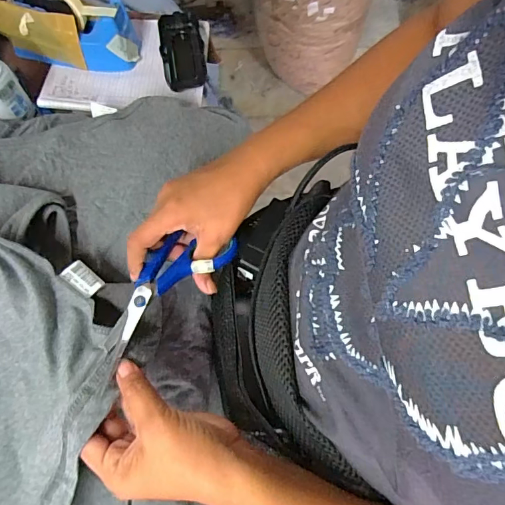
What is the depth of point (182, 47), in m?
0.53
